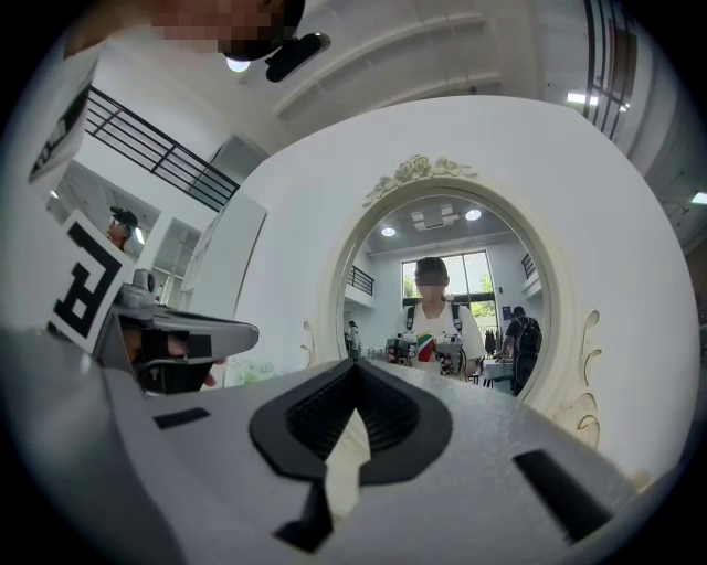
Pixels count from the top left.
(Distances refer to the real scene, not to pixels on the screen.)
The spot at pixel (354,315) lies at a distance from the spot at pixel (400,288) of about 5.1 inches.
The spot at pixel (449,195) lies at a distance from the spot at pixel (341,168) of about 19.5 inches.
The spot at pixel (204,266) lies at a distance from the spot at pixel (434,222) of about 40.1 inches.
